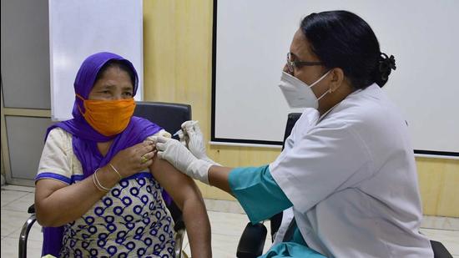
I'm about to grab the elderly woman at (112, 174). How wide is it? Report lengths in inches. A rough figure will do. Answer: 14
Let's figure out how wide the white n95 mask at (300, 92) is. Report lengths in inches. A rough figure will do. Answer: 5
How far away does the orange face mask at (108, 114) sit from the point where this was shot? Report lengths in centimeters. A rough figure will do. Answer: 144
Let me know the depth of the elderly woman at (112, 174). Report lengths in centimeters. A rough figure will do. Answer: 140
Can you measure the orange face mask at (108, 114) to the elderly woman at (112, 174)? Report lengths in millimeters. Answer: 160
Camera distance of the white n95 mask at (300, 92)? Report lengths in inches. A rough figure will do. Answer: 58
